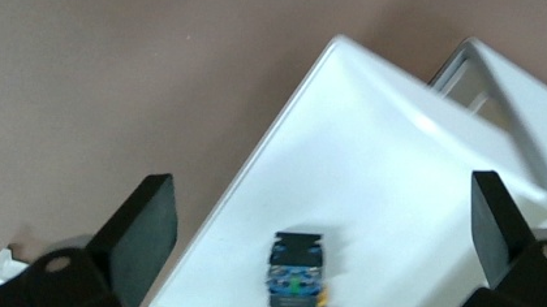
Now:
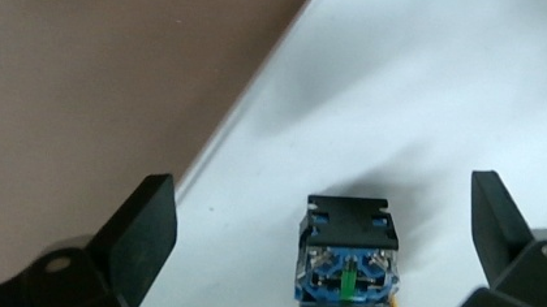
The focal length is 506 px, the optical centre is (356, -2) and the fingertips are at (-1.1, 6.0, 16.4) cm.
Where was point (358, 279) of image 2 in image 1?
[300, 281]
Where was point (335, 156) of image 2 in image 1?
[289, 211]
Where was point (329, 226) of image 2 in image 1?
[285, 252]
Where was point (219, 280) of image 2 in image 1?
[225, 279]
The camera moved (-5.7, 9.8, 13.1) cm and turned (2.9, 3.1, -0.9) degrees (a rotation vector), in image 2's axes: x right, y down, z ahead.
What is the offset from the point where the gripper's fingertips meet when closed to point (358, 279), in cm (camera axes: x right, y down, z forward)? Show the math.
Same point in image 1: (300, 281)
Lens distortion: small
With the camera's turn undone = (300, 281) rotated by (-2.9, -3.1, 0.9) degrees = (265, 317)
Disparity in x = 265 - 358 = -93 px
Pixels from centre = 265 - 356 = -91 px
Depth = (focal length · move right - pixels from centre · move ahead) / disparity = (506 · (-5.7) - (-91) · 13.1) / (-93) = (-2884.2 - (-1192.1)) / (-93) = -1692.1 / (-93) = 18.2 cm
Right of the camera = (x - centre x) · depth / focal length = (358 - 356) · 18.2 / 506 = 0.1 cm
Down from the camera = (y - centre y) · depth / focal length = (279 - (-2)) · 18.2 / 506 = 10.1 cm
Offset = (right, down, depth) - fingertips = (0.1, 10.1, 18.2) - (-1.1, 6.0, 16.4) = (1.2, 4.1, 1.8) cm
Would the fingertips close on that exact spot? no
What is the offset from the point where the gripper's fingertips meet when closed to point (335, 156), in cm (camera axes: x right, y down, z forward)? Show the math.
Same point in image 1: (289, 211)
Lens distortion: small
With the camera's turn undone = (289, 211) rotated by (-2.9, -3.1, 0.9) degrees = (255, 243)
Disparity in y = 243 - 156 = 87 px
Pixels from centre = 243 - (-2) = 245 px
Depth = (focal length · move down - pixels from centre · move ahead) / disparity = (506 · 9.8 - 245 · 13.1) / 87 = (4958.8 - 3209.5) / 87 = 1749.3 / 87 = 20.1 cm
Right of the camera = (x - centre x) · depth / focal length = (335 - 356) · 20.1 / 506 = -0.8 cm
Down from the camera = (y - centre y) · depth / focal length = (156 - (-2)) · 20.1 / 506 = 6.3 cm
Offset = (right, down, depth) - fingertips = (-0.8, 6.3, 20.1) - (-1.1, 6.0, 16.4) = (0.3, 0.3, 3.7) cm
Would the fingertips close on that exact spot? no
